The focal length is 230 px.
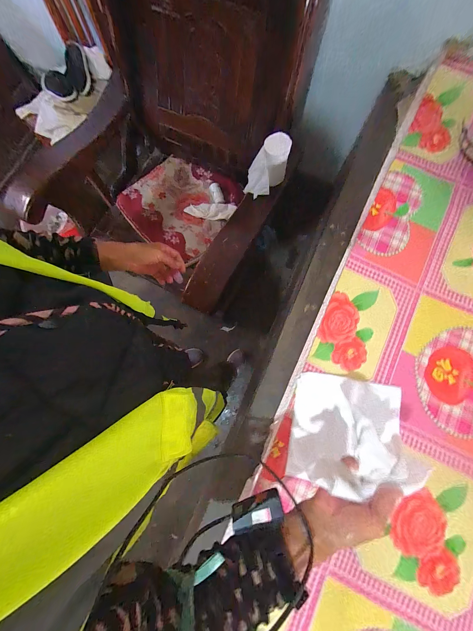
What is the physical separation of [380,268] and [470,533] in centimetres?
57.4

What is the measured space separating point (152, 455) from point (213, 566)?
14.5 centimetres

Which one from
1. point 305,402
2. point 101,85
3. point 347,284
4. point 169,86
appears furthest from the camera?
point 101,85

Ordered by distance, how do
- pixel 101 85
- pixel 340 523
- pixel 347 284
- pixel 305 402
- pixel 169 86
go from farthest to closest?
1. pixel 101 85
2. pixel 169 86
3. pixel 347 284
4. pixel 305 402
5. pixel 340 523

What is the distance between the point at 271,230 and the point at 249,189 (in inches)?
6.12

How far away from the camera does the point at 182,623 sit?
0.216m

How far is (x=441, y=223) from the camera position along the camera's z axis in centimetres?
55.7

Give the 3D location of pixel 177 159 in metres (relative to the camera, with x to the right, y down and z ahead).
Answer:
(-0.271, -0.721, 1.045)

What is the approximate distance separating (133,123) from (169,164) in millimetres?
194

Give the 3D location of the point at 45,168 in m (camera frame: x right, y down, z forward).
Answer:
(-0.921, -0.712, 1.093)

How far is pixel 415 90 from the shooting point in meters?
0.620

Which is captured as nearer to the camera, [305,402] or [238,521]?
[238,521]

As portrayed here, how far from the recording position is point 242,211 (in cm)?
77.0

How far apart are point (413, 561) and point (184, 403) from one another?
57.7 cm

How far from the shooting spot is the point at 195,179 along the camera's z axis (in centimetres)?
105.0

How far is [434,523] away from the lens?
1.493ft

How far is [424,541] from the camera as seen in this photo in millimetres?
452

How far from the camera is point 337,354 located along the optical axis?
521 millimetres

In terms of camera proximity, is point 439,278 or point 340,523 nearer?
point 340,523

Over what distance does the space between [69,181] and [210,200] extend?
77.5 cm

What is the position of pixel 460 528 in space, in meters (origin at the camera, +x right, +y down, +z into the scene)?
(0.455, 0.432, 0.460)

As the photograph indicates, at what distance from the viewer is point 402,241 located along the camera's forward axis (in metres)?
0.561

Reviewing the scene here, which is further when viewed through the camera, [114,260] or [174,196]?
[174,196]
